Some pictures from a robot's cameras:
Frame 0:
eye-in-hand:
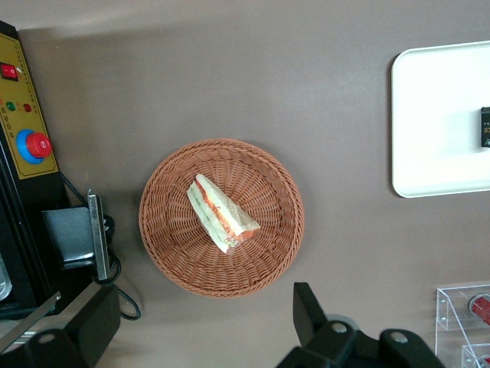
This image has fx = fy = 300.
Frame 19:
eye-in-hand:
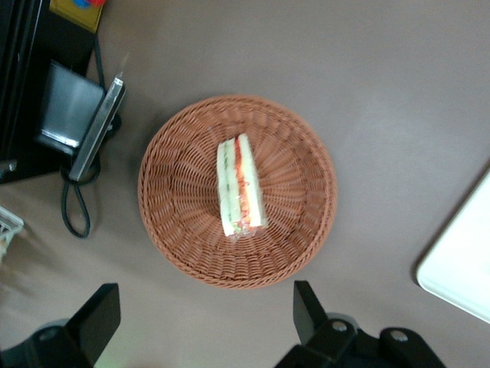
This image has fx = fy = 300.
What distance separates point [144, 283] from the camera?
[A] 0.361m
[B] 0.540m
[B]
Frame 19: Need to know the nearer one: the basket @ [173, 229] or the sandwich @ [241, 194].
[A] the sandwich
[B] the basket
[A]
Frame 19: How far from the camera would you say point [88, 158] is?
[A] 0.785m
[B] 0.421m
[B]
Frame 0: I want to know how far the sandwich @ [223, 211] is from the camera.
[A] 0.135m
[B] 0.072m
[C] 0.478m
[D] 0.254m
[C]
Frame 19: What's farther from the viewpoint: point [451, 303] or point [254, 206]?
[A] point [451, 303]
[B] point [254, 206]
[A]
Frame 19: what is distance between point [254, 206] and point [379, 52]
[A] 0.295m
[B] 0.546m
[A]
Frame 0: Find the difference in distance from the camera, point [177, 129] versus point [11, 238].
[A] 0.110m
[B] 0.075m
[A]
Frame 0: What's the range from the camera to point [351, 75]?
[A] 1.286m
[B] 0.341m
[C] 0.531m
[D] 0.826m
[C]
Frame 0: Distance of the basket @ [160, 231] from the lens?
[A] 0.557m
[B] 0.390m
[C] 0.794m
[A]
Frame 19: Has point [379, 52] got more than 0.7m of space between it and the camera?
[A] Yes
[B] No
[B]
